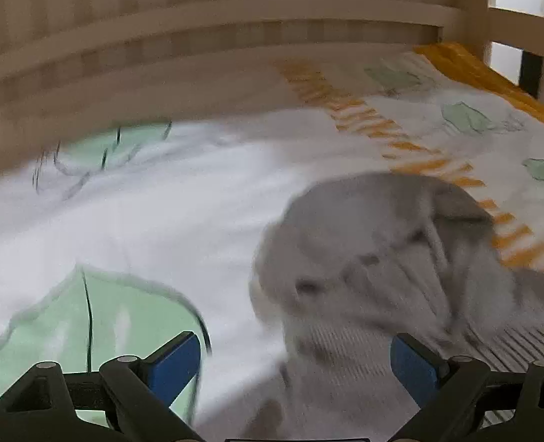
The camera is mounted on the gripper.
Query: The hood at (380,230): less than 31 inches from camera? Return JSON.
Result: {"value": true}
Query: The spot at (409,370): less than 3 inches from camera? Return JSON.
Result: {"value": false}
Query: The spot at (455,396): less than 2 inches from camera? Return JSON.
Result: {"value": false}
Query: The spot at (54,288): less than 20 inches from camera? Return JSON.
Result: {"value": true}
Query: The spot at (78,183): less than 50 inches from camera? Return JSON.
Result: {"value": true}
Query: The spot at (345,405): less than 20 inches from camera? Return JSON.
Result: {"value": true}
